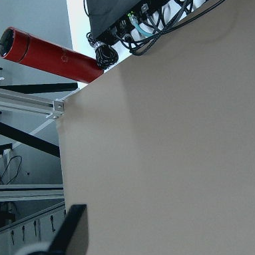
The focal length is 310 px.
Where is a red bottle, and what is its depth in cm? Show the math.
Location: (48, 55)
Opposite edges: (45, 71), (56, 44)
Size in pixels = √((56 - 45)² + (71 - 44)²) = 29 px
True size ≈ 5.8 cm
Distance from the camera = focal length · true size / size in pixels = 310 · 5.8 / 29 = 62.0 cm
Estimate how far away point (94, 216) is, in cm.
56.6
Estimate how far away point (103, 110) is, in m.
0.603
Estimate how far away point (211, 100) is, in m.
0.455
